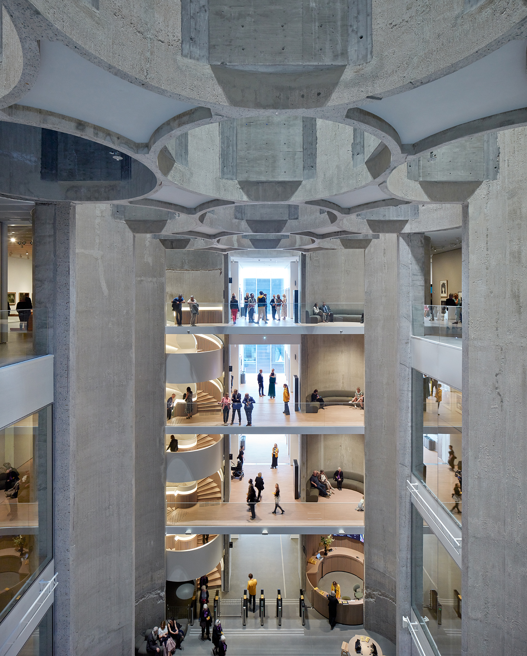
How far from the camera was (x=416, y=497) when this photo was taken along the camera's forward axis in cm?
1287

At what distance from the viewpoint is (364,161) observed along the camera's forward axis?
28.6 ft

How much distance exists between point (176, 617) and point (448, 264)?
19643 millimetres

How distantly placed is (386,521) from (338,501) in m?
4.14

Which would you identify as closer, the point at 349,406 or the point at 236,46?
the point at 236,46

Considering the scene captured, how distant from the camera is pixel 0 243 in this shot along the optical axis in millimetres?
14133

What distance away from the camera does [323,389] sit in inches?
923

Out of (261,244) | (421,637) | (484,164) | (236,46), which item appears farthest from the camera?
(261,244)

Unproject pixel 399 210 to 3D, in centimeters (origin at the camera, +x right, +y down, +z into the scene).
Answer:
(373, -323, 1257)

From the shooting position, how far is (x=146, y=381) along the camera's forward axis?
16.7 m

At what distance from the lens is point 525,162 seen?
7.95 metres

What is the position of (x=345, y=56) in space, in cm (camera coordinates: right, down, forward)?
(103, -340, 574)

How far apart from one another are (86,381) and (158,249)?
6.99 m

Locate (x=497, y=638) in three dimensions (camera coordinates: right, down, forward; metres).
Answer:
(4.36, 5.78, 8.54)

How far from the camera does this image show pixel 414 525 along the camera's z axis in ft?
43.9

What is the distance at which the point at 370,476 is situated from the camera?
1702 cm

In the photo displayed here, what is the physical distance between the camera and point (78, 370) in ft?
36.0

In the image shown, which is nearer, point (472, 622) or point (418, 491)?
point (472, 622)

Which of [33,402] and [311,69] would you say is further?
[33,402]

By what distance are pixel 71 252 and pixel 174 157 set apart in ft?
11.4

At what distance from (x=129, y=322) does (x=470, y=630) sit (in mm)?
10774

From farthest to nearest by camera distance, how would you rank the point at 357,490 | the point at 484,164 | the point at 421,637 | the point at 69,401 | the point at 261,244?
1. the point at 357,490
2. the point at 261,244
3. the point at 421,637
4. the point at 69,401
5. the point at 484,164

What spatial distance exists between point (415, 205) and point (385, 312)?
4.59 metres
